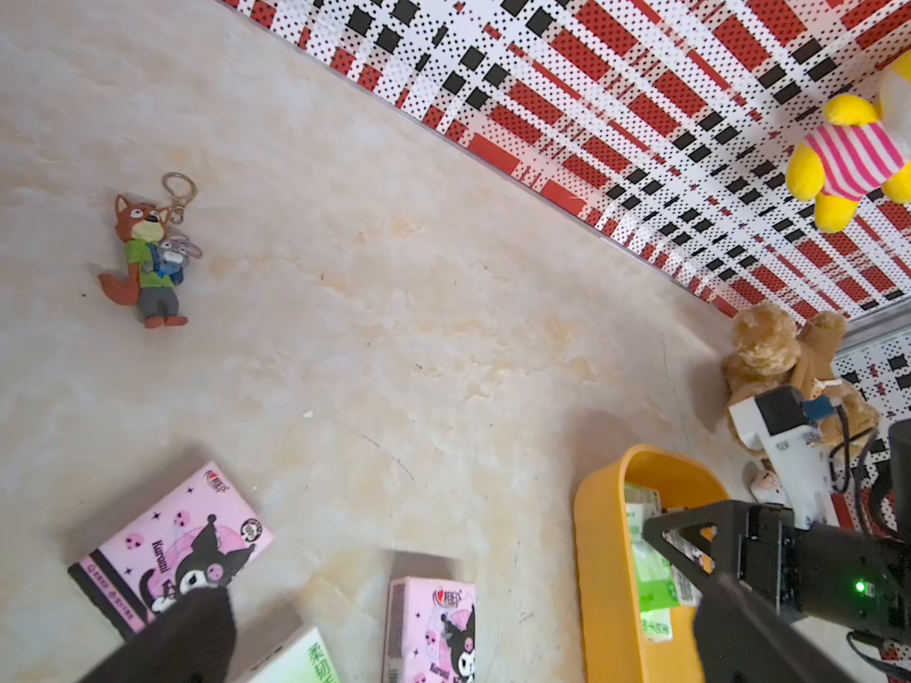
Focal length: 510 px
The sideways correction needed to align the end effector with the pink pack at (196, 538) is 13.2 cm left.
Moving straight along its axis, the tool tip reaches the level of the pink pack at (196, 538) after 11.7 cm.
